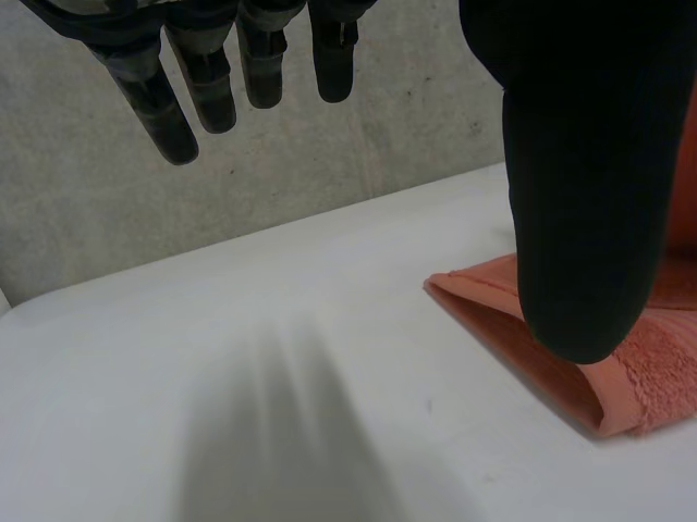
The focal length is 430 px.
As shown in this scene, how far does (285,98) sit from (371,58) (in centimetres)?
15.0

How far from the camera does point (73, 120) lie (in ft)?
1.893

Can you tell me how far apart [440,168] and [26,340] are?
638 millimetres

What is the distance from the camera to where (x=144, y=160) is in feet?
2.016

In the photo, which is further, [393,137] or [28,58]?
[393,137]

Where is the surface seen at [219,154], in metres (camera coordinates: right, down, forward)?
(-0.195, -0.165, 0.641)

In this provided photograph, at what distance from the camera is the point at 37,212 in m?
0.596

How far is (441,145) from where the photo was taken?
0.735 m

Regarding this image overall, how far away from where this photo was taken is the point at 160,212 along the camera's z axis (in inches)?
25.23

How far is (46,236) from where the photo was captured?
0.607 metres

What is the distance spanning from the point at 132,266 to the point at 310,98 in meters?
0.376

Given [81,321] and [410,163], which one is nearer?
[81,321]

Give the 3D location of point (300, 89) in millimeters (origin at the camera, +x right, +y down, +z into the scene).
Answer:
(-75, -266, 646)

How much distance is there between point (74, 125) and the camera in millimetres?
579

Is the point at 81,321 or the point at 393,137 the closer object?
the point at 81,321

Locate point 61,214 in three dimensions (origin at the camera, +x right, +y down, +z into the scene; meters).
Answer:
(-0.411, -0.071, 0.605)

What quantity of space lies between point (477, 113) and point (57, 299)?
714 mm

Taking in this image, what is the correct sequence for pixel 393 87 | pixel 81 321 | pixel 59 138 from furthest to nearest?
1. pixel 393 87
2. pixel 59 138
3. pixel 81 321

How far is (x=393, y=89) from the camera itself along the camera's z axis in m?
0.685

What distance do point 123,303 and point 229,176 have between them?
24.7 centimetres

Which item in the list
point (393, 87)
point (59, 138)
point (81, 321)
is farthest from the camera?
point (393, 87)

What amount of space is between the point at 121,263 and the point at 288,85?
369 mm

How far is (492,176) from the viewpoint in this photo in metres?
0.701
